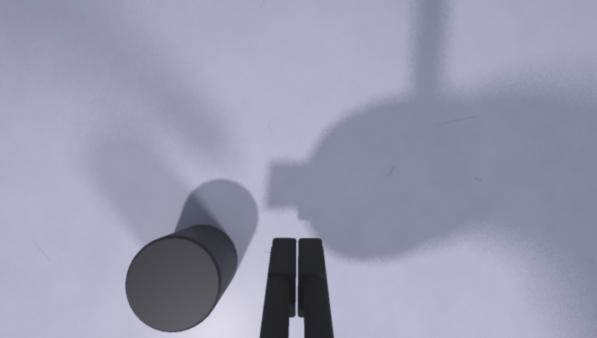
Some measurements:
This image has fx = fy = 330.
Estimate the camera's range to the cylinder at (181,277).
About 15.1 centimeters.
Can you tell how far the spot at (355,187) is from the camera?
About 20.7 centimeters.
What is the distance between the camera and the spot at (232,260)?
About 18.5 centimeters.
